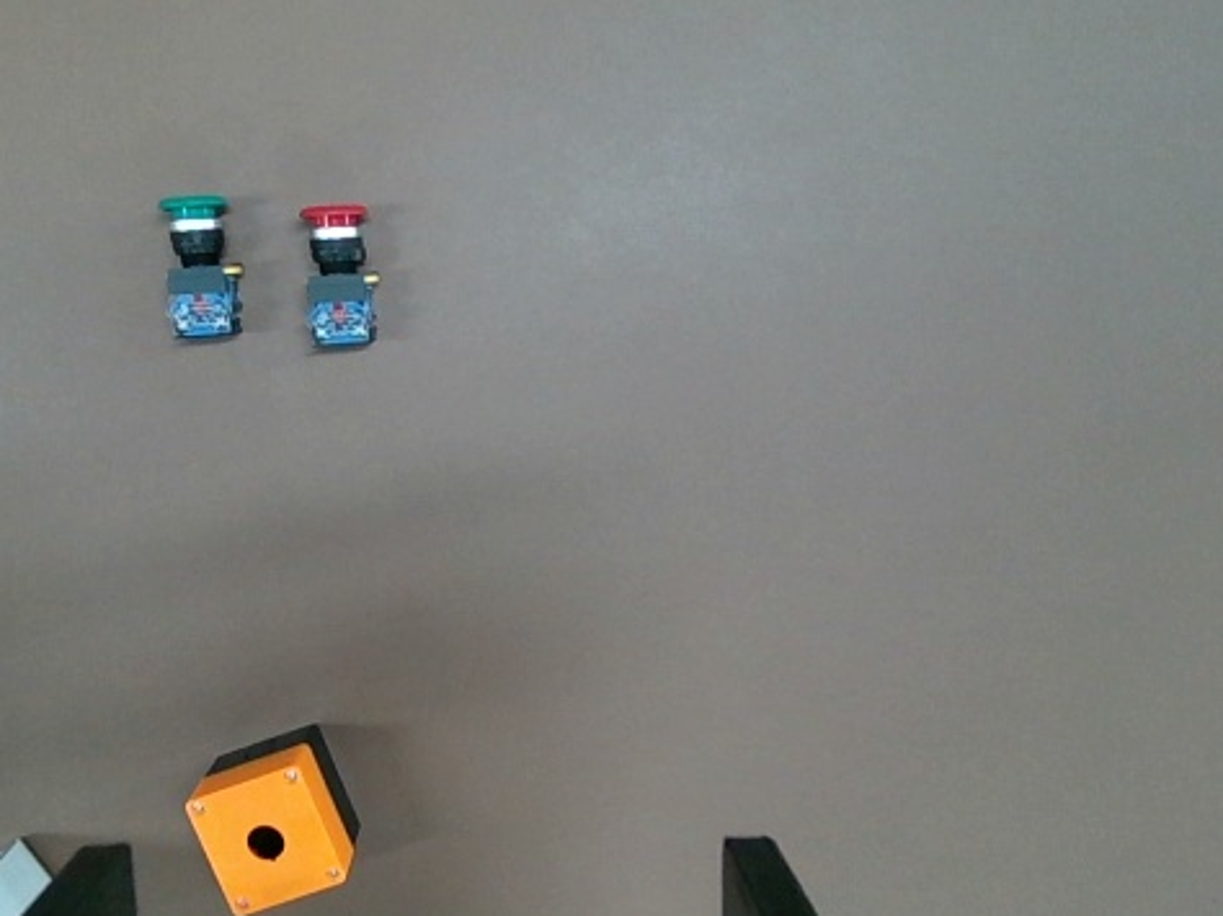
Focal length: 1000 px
<question>Set the gripper width for the orange box: how wide is it? I need it in centimeters. Just the number.</question>
<answer>8.7</answer>
